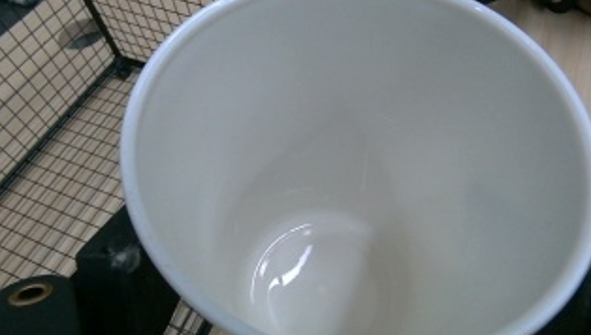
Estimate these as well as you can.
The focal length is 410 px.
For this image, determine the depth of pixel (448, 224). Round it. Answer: 9 cm
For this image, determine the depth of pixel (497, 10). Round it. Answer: 40 cm
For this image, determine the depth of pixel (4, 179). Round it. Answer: 32 cm
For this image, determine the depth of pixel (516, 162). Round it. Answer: 7 cm
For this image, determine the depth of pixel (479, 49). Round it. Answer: 7 cm
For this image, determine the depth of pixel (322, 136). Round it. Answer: 10 cm
